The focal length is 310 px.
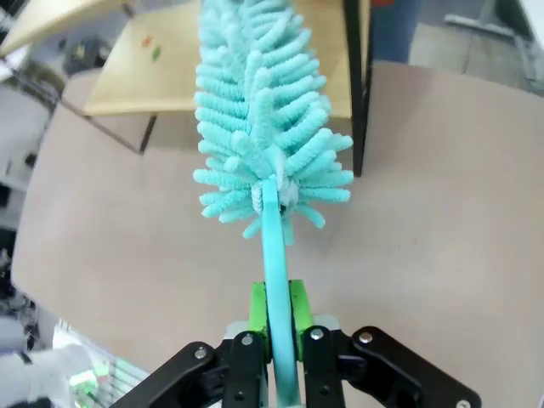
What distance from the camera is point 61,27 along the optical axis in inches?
7.90

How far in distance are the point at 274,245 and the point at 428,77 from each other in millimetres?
467

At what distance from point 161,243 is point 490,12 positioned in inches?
81.59

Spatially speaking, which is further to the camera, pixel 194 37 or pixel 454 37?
pixel 454 37

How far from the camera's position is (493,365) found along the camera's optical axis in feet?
1.028

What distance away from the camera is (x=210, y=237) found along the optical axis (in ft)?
1.535

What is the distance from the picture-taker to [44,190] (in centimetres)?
61.3

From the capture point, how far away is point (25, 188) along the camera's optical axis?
5.102 feet

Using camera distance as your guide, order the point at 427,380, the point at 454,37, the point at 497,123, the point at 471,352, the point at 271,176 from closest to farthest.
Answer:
1. the point at 427,380
2. the point at 271,176
3. the point at 471,352
4. the point at 497,123
5. the point at 454,37

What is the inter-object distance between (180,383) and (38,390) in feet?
2.298

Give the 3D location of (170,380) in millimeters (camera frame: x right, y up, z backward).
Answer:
(-32, -54, -83)

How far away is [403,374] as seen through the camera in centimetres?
7.9

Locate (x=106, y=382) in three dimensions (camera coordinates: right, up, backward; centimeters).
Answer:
(-41.4, -43.5, -59.9)

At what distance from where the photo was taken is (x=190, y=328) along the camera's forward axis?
17.40 inches

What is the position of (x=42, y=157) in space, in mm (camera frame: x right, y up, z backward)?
(-615, 139, -647)

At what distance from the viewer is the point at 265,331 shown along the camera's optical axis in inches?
4.40

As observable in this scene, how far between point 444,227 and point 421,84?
238 millimetres

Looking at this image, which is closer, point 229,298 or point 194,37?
point 194,37

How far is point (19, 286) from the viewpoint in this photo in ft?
1.883

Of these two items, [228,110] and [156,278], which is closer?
[228,110]

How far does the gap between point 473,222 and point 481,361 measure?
204mm

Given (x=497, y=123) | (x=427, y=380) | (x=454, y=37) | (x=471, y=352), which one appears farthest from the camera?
(x=454, y=37)

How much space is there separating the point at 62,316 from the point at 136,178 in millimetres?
346
